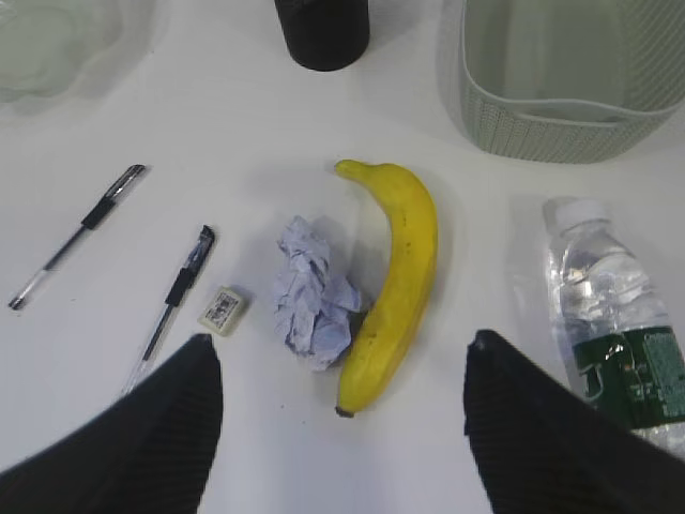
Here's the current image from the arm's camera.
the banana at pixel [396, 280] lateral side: right
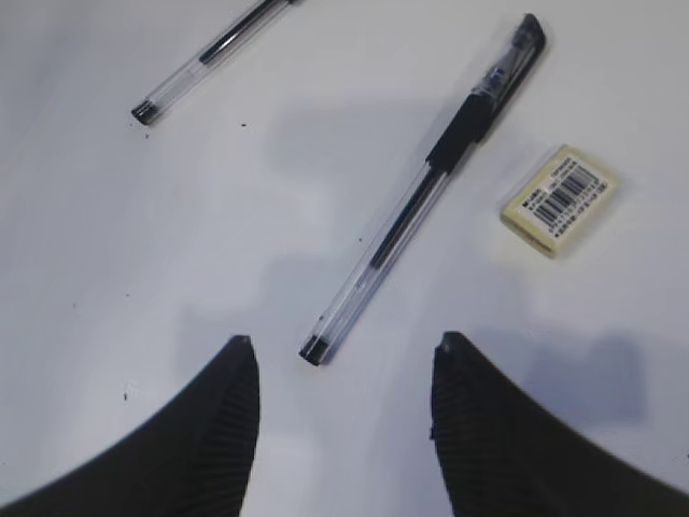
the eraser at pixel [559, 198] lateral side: right
